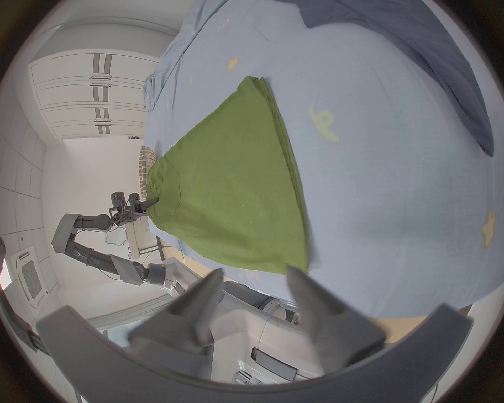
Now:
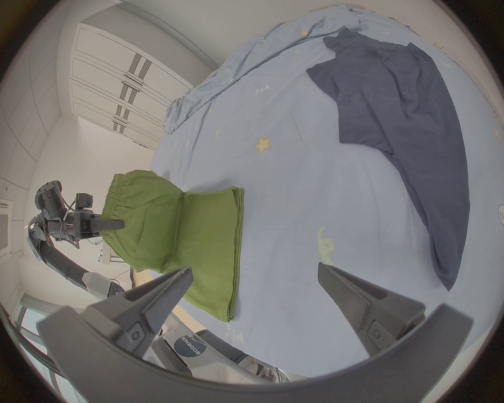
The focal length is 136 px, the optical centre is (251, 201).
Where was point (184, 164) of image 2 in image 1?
[169, 125]
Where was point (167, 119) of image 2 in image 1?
[145, 98]
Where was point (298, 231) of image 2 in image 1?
[286, 117]
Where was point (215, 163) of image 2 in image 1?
[194, 104]
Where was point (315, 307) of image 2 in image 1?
[332, 203]
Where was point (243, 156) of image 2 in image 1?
[216, 82]
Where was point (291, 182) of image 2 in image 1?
[266, 77]
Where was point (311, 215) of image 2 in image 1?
[295, 95]
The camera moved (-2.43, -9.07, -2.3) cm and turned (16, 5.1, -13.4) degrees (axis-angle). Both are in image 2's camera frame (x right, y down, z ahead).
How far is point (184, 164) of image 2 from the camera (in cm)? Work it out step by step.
Same point in image 1: (169, 125)
Lens distortion: too large to triangulate
Estimated depth: about 51.1 cm
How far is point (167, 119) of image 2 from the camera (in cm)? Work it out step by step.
Same point in image 1: (145, 98)
Lens distortion: too large to triangulate
Estimated depth: about 94.4 cm
